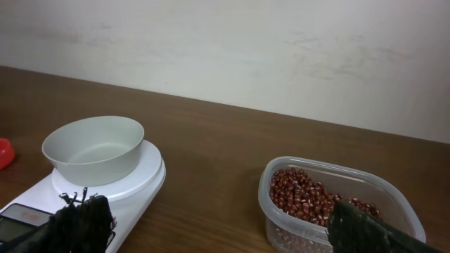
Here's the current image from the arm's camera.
How far across, left or right, is the white bowl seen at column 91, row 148 from the jaws? Answer in mm. No need to be exact. Answer: 203 millimetres left
distance gripper fingertips→the white scale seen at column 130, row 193? Answer in mm. No need to be exact. Answer: 233 millimetres
remaining fingertip advance to the white bowl? Answer in mm. No need to be exact. Answer: 229 millimetres
